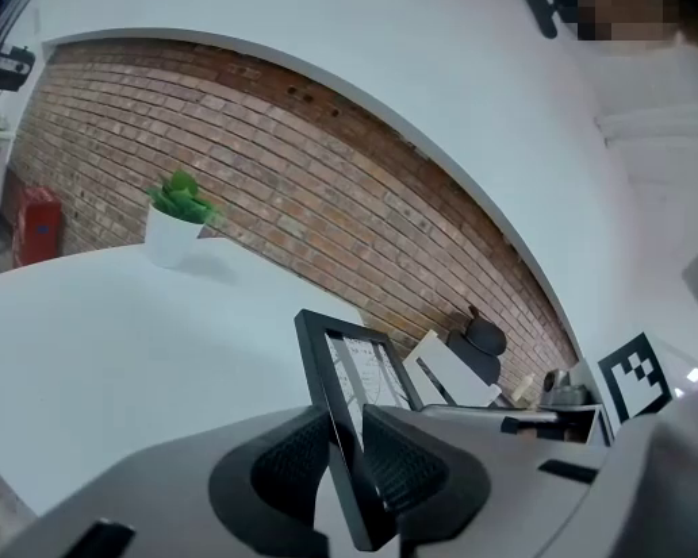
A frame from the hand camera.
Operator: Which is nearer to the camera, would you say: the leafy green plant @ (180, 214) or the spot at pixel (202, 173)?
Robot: The leafy green plant @ (180, 214)
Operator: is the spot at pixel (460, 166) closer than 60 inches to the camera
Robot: Yes
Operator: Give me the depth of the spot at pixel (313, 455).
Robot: 3.1 inches
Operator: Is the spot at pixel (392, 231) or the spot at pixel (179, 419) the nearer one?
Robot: The spot at pixel (179, 419)
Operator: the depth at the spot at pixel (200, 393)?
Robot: 6.1 inches
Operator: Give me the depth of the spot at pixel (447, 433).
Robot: 2.5 inches
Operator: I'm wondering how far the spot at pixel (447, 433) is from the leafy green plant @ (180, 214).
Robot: 16.7 inches
